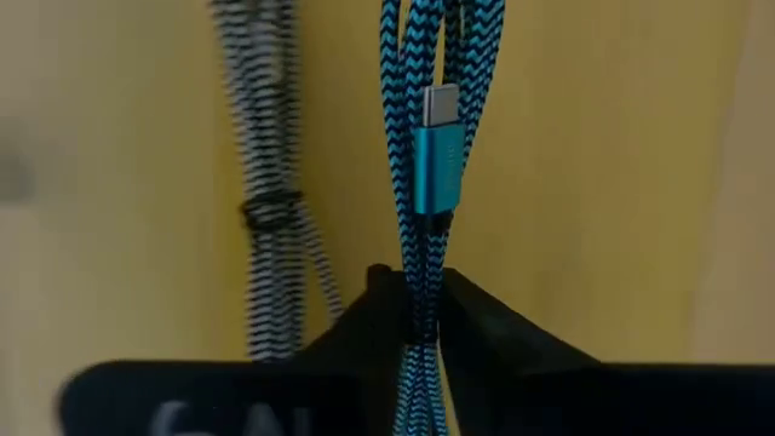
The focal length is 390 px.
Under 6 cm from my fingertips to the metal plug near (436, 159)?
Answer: Yes.
